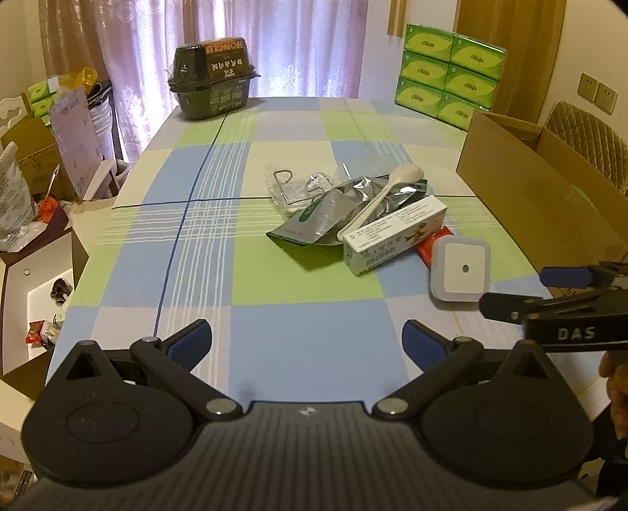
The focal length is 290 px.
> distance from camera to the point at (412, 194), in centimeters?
32.1 centimeters.
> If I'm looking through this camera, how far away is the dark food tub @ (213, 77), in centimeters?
50.0 centimeters.
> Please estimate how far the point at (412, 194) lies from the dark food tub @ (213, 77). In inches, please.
18.2 inches.
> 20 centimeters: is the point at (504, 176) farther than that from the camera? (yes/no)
Yes.
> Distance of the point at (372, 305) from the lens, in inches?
10.6 inches.
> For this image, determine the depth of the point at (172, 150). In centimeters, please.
47.2 centimeters.
